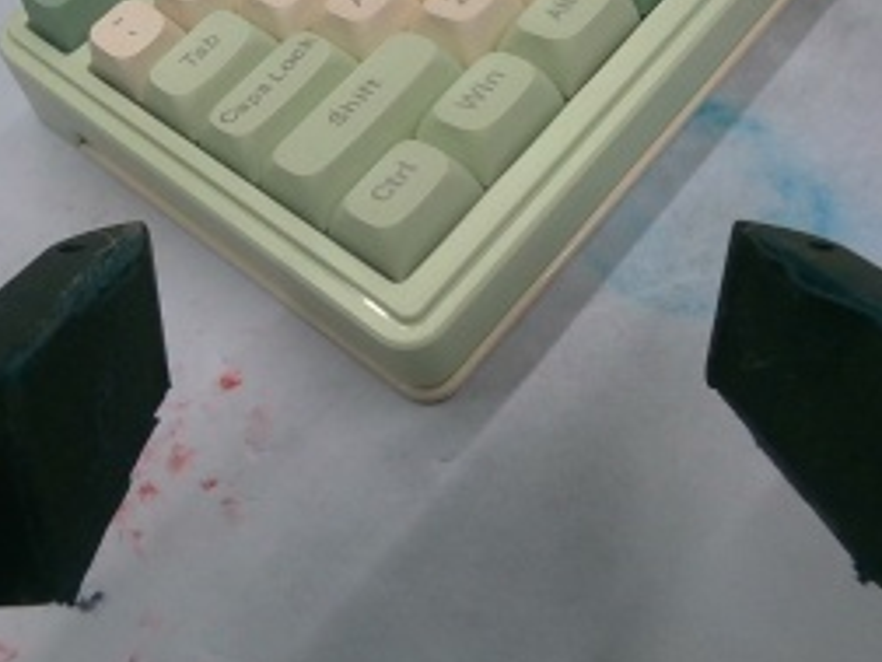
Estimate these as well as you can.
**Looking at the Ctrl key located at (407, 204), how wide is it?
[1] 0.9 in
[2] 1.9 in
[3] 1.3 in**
[1]

